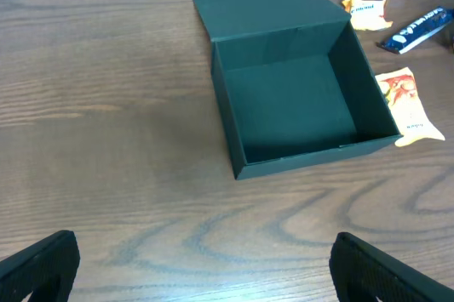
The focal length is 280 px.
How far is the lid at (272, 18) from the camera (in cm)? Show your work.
Physical size ≈ 20.9 cm
Endpoints: (202, 18), (349, 18)
Apparent size = 349 - 202 = 147 px
Distance from the camera = focal length * physical size / apparent size = 280 * 20.9 / 147 = 39.8 cm
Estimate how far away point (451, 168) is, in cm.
39.7
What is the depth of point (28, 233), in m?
0.376
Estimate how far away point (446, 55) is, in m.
0.454
